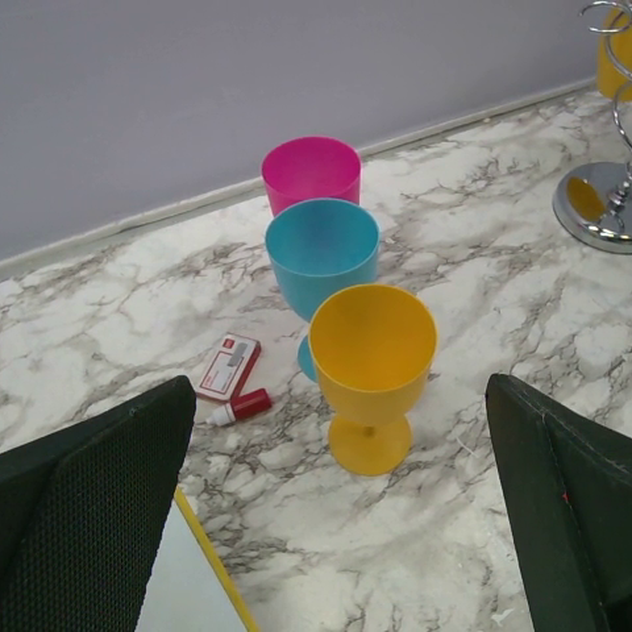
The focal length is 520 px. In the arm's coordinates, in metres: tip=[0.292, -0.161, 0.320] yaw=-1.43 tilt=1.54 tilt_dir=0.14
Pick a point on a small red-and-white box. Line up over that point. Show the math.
Small red-and-white box: at (233, 361)
Where the gripper would land: (360, 593)
Gap right in the image ≈ -0.120 m
Gap up in the image ≈ 0.200 m
Image right, in the arm's axes = (cos(yaw), sin(yaw)) = (cos(-1.43), sin(-1.43)) = (0.140, -0.990)
Image up, in the arm's axes = (-sin(yaw), cos(yaw)) = (0.990, 0.140)
Move = gap right × image right + gap up × image up = -0.120 × (0.140, -0.990) + 0.200 × (0.990, 0.140) = (0.181, 0.147) m
New position = tip + move = (0.292, -0.161) + (0.181, 0.147) = (0.473, -0.014) m
Distance to move = √(0.181² + 0.147²) = 0.233 m
Lined up before the move (within 0.02 m)? 0.233 ≥ 0.02, so no
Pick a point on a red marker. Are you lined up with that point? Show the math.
Red marker: at (245, 407)
Where the gripper would land: (360, 593)
Gap right in the image ≈ -0.102 m
Gap up in the image ≈ 0.150 m
Image right, in the arm's axes = (cos(yaw), sin(yaw)) = (cos(-1.43), sin(-1.43)) = (0.140, -0.990)
Image up, in the arm's axes = (-sin(yaw), cos(yaw)) = (0.990, 0.140)
Move = gap right × image right + gap up × image up = -0.102 × (0.140, -0.990) + 0.150 × (0.990, 0.140) = (0.134, 0.122) m
New position = tip + move = (0.292, -0.161) + (0.134, 0.122) = (0.426, -0.039) m
Distance to move = √(0.134² + 0.122²) = 0.181 m
Lined up (within 0.02 m)? 0.181 ≥ 0.02, so no
